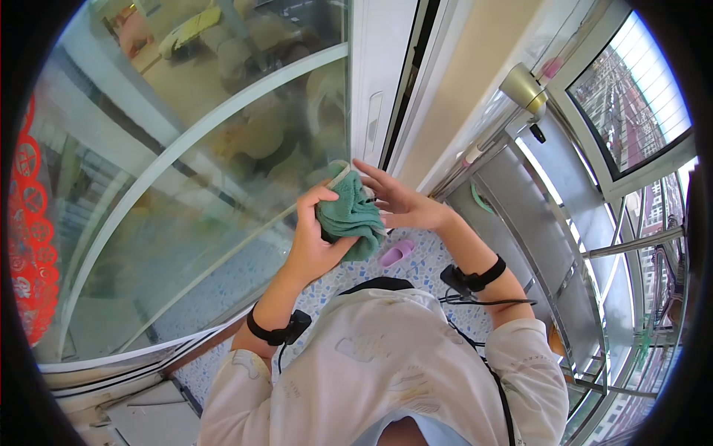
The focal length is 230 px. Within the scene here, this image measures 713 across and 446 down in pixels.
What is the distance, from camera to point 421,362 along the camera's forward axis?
0.803 ft

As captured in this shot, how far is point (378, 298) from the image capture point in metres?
0.46

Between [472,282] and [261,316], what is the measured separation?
33.7 centimetres

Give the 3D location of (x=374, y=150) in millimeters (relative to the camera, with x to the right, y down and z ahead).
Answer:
(37, -147, 451)

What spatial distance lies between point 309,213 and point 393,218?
4.65 inches

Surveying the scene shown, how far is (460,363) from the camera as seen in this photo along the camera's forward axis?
0.730ft

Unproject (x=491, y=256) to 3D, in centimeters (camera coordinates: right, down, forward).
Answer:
(21.7, 5.4, 31.8)

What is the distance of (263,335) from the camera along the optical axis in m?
0.31

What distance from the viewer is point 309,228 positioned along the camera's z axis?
9.90 inches

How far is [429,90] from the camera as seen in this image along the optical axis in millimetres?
364

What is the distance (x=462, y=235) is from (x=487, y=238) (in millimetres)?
987

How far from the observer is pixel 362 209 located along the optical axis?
0.27m

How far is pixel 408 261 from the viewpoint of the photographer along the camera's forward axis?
1422 mm

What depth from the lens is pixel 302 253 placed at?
0.867 ft

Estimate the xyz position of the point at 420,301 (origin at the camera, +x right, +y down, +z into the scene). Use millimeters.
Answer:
(145, 179, 478)
